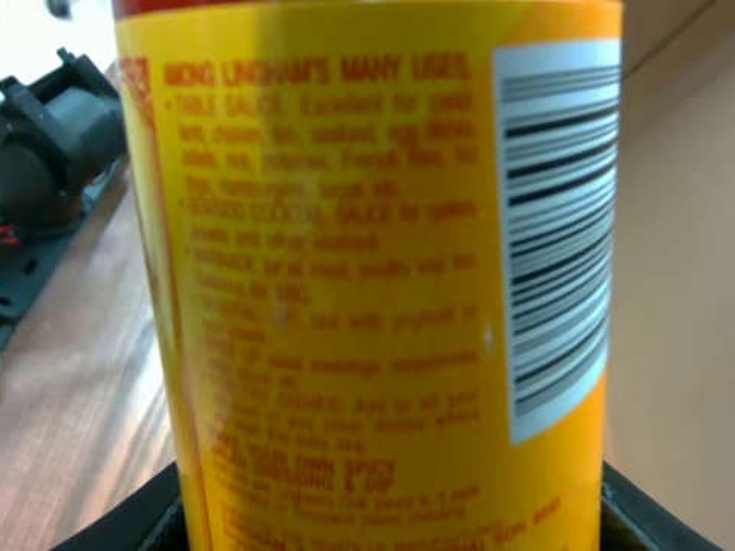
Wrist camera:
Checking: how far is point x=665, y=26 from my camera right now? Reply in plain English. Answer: Point x=665, y=26 sits 75 centimetres from the camera.
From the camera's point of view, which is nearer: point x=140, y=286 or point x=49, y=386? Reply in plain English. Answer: Comparing how far point x=140, y=286 and point x=49, y=386 are from the camera, the nearer is point x=49, y=386.
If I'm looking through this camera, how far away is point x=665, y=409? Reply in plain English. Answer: The camera depth at point x=665, y=409 is 67 centimetres.
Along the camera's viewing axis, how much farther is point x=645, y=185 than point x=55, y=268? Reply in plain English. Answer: Subtracting the depth of point x=55, y=268 from that of point x=645, y=185 gives 42 centimetres.
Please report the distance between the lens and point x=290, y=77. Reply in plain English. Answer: Point x=290, y=77 sits 4 centimetres from the camera.
